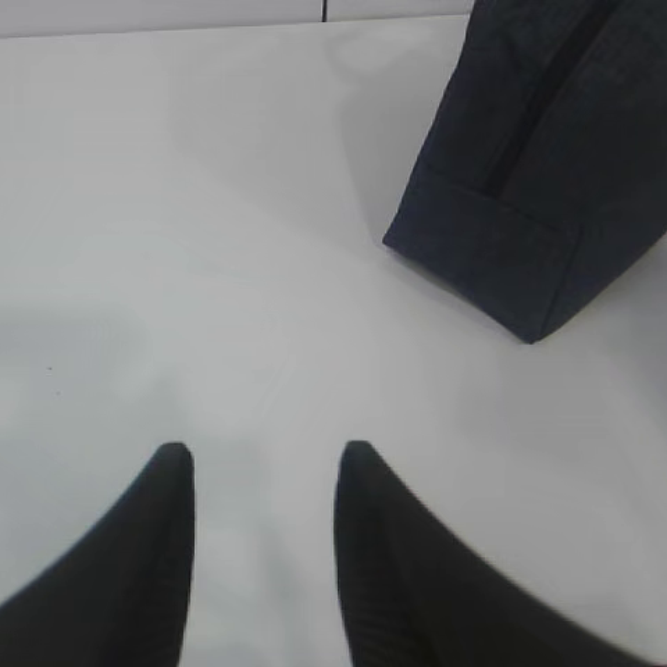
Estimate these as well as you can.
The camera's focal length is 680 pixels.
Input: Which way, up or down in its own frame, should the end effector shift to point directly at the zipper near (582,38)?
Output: The gripper should go up.
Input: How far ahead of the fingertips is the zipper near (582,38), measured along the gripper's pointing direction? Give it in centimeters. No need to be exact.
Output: I'd say 25 centimeters.
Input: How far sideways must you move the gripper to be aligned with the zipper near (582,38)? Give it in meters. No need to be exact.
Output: It's 0.15 meters right.
